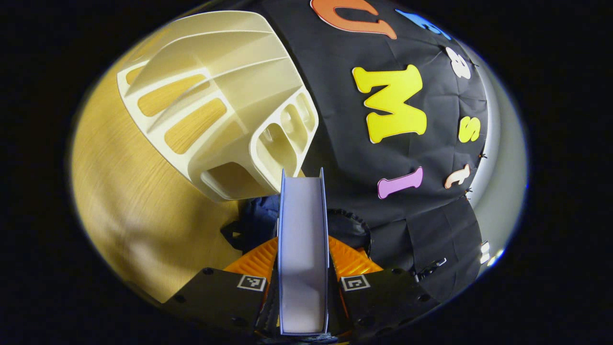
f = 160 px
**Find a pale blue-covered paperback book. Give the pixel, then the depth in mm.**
(302, 249), 98 millimeters

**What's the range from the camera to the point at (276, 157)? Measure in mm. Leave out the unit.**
238

